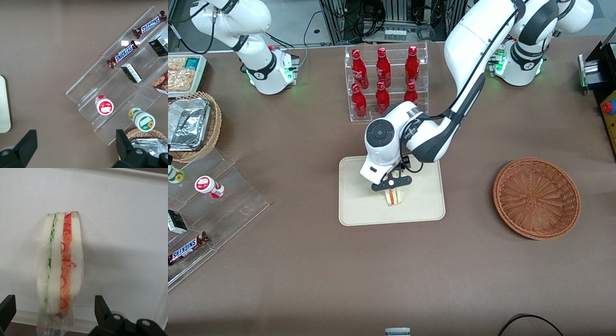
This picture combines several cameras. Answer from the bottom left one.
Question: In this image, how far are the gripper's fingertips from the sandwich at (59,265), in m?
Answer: Close to 0.042 m.

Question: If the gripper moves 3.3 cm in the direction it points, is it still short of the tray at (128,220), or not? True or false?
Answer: true

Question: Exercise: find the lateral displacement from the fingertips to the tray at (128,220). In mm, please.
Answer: Should be 105 mm to the right.

